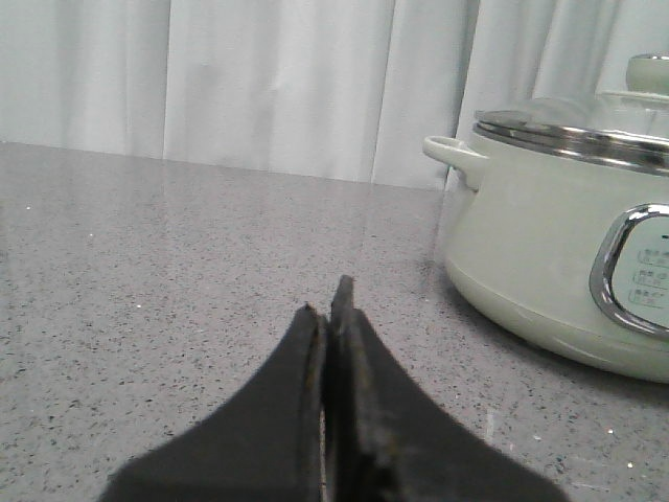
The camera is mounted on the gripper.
[INFO] depth reading for the surface at column 388, row 137: 775 millimetres.
[INFO] depth of the surface at column 99, row 428: 235 millimetres.
[INFO] the surface at column 277, row 165 depth (from camera): 798 millimetres.
